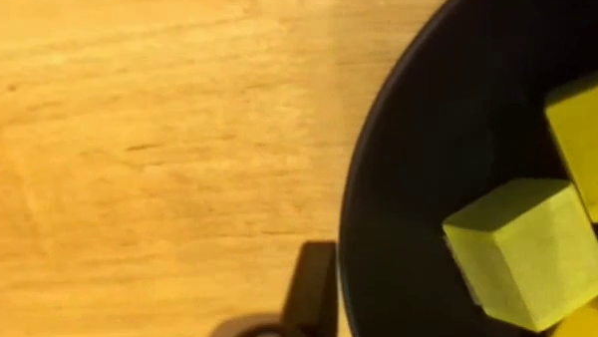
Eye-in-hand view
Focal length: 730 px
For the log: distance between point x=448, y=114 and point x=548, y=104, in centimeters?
About 2.7 cm.
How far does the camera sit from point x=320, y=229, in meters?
The depth is 0.247 m.
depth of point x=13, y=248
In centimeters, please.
Depth: 28.8 cm.
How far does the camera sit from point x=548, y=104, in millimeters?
It's roughly 188 mm from the lens.
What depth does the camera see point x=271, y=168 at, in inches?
The depth is 9.7 in.
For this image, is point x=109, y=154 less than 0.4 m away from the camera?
yes
